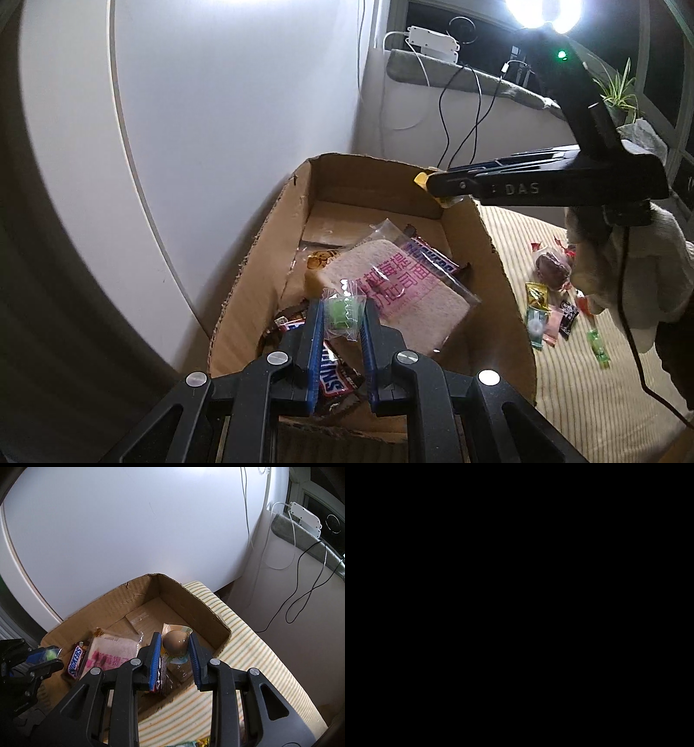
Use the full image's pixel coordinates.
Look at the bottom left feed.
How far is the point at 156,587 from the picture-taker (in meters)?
0.246

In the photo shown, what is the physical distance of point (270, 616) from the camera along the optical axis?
0.456 meters

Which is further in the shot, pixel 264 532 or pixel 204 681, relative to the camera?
pixel 264 532

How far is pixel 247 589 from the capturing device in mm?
523

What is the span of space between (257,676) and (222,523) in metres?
0.312

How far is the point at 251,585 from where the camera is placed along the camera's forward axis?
1.637 ft

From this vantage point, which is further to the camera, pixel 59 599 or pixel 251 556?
pixel 251 556

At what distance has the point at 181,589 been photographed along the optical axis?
0.200m

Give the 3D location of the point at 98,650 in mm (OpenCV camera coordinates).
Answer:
(-105, 65, 155)

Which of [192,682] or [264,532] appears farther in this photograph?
[264,532]

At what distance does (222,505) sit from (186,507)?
0.338 feet

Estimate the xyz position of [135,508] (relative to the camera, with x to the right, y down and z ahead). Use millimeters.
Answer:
(-53, -133, 146)

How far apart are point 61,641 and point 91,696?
0.623 ft

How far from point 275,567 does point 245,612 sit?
0.278 metres

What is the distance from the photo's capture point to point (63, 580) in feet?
0.475

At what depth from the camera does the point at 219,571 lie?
1.270ft

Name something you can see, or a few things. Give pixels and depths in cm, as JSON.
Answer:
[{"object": "brown packaged egg", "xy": [174, 642], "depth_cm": 11.8}, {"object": "open cardboard box", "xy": [138, 600], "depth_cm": 23.8}, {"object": "pink toast packet", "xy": [112, 650], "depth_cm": 15.1}]

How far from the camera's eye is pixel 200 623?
0.656 ft
